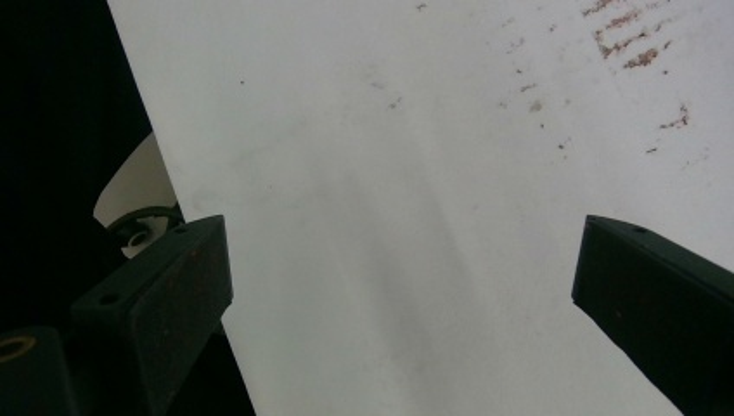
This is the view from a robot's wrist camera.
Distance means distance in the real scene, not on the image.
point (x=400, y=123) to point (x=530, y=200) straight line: 7 cm
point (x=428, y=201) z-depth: 19 cm
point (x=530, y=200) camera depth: 18 cm
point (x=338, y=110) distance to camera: 19 cm
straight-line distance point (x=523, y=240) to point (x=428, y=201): 5 cm
